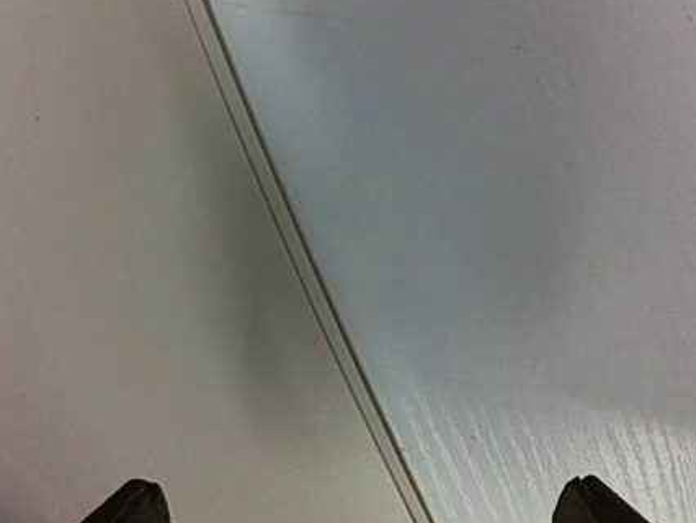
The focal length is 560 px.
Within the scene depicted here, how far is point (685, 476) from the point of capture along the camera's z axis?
0.105 m

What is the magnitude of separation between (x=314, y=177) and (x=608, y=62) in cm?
6.6

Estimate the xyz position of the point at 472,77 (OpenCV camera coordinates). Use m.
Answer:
(0.024, -0.035, 0.102)

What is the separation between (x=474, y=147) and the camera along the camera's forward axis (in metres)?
0.106

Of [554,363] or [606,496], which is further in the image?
[554,363]

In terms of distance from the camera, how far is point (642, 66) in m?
0.089

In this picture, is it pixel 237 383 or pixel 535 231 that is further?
pixel 237 383

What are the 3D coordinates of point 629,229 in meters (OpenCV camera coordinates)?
(0.054, -0.006, 0.098)

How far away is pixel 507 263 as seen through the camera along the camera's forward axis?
110 mm

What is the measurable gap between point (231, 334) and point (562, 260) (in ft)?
0.276

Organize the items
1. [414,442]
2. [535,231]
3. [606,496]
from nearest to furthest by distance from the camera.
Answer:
[606,496] → [535,231] → [414,442]

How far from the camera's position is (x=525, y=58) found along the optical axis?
0.097 metres

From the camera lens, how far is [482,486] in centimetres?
12.6

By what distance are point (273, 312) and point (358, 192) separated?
38 millimetres

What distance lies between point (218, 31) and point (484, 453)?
11.7 cm

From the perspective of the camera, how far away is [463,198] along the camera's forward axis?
11.0cm

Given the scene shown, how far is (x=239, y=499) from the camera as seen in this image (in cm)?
16.1

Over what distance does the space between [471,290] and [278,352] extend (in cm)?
5.2

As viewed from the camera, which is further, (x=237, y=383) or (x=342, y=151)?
(x=237, y=383)

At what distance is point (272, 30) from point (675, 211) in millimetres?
92

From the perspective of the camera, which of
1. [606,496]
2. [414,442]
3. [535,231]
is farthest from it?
[414,442]

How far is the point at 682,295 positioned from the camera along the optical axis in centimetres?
9.7

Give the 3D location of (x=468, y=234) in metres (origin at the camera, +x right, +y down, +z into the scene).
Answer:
(0.024, -0.005, 0.111)
